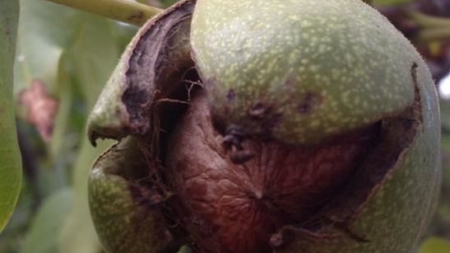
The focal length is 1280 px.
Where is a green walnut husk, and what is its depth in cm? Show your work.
Location: (269, 150)
Endpoints: (91, 140), (437, 150)
Size in the image = √((437 − 91)² + (150 − 140)²) = 346 px
Actual size ≈ 4.6 cm
Depth = focal length × actual size ÷ size in the image = 1280 × 4.6 ÷ 346 = 17.0 cm
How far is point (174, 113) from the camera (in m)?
0.181
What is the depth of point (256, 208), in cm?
17.3
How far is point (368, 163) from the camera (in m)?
0.172
